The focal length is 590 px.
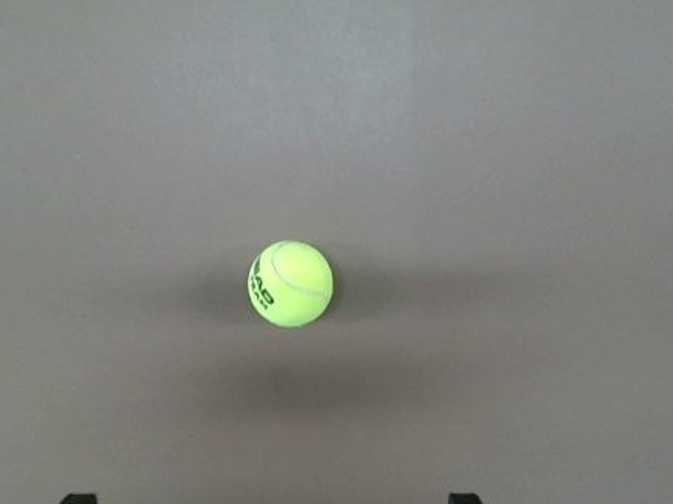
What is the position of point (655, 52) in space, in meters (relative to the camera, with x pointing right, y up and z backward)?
(0.242, 0.152, -0.466)

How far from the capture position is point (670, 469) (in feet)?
1.695

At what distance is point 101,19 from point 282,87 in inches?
5.89

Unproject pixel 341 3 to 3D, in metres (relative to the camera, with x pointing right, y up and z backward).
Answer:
(0.004, 0.189, -0.460)

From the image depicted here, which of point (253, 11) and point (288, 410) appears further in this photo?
point (288, 410)

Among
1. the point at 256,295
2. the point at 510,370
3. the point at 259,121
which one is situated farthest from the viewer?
the point at 510,370

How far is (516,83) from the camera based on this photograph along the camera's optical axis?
1.538 feet

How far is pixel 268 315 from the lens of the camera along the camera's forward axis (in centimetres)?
44.3

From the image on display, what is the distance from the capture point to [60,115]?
0.470 metres

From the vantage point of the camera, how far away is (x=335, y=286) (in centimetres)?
49.2

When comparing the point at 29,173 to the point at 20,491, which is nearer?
the point at 29,173

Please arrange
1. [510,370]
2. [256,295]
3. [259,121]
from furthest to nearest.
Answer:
[510,370], [259,121], [256,295]

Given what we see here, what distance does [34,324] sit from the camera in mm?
496

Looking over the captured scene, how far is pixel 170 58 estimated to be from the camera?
46.5 centimetres

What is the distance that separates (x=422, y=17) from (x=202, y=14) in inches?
6.64

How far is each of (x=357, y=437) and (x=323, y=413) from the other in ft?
0.121

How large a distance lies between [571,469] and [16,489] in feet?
1.641

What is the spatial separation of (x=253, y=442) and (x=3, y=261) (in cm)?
26.3

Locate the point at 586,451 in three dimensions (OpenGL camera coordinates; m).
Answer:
(0.217, -0.174, -0.514)

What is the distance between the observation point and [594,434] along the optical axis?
51.2 cm

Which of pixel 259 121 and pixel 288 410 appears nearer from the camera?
pixel 259 121

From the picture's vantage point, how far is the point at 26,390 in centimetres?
50.5

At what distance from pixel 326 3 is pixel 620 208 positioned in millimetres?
282
